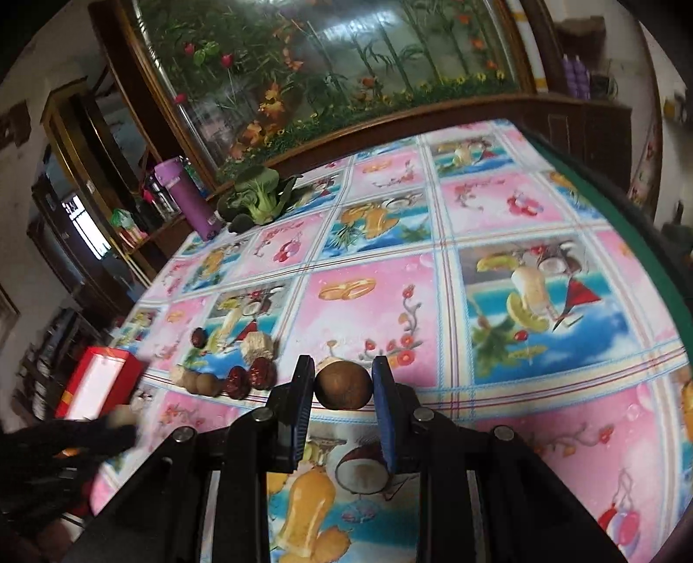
- Less than 30 centimeters between the lens and the green leafy vegetable near (259, 195)?
= no
- From where the camera stands, is the brown round fruit near (344, 386) or the purple bottle near (184, 195) closer?
= brown round fruit
- How much deeper does the spot at pixel (241, 89) sit in the image than the spot at pixel (321, 309)? I need it in cm. Just the number.
= 80.5
- Camera-to-spot at pixel (340, 514) range? I need it in cm. Just the number.
= 10.1
- If you measured from the camera, would the spot at pixel (241, 359) or the spot at pixel (226, 417) be closer?
= spot at pixel (226, 417)
- What's the as-the-crow-flies distance from the spot at pixel (241, 359) to the brown round fruit near (344, 386)? I need it in cm. Just the number.
= 14.7
- Give the 3D distance separating the green leafy vegetable near (259, 195) and the purple bottle near (184, 195). I need it in cm. Just the number.
= 22.6
